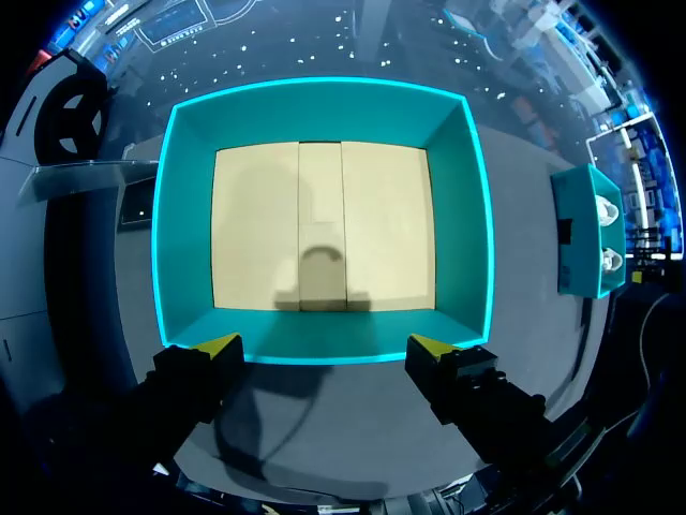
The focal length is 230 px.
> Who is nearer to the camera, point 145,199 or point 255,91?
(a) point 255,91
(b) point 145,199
a
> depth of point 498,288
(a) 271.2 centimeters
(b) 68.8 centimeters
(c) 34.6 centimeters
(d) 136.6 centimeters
c
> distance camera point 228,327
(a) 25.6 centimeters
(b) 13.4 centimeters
a
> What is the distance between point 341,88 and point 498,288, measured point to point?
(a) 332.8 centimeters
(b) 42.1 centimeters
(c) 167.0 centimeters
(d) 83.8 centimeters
b
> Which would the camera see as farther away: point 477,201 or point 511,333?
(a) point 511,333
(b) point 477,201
a
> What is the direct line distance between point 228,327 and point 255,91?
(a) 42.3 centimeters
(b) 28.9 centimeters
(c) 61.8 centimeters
b
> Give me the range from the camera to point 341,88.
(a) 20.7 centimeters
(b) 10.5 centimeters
a
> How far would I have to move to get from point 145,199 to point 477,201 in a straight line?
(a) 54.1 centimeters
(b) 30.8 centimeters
a
